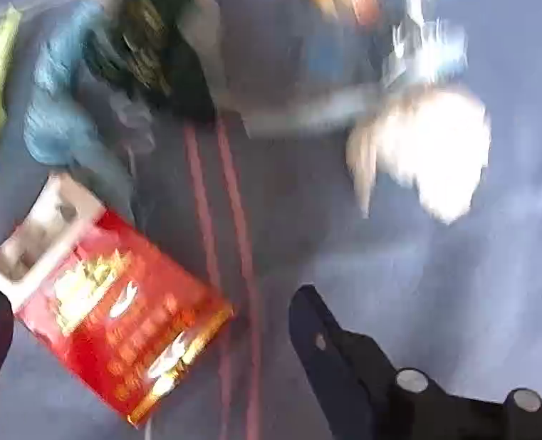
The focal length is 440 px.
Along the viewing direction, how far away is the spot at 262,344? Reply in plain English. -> The spot at 262,344 lies at roughly 16.7 cm from the camera.
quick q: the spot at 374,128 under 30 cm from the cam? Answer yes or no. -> yes
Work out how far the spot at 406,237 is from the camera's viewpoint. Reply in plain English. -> The spot at 406,237 has a depth from the camera of 17.6 cm.
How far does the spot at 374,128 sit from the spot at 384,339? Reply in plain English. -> The straight-line distance between the spot at 384,339 and the spot at 374,128 is 8.0 cm.
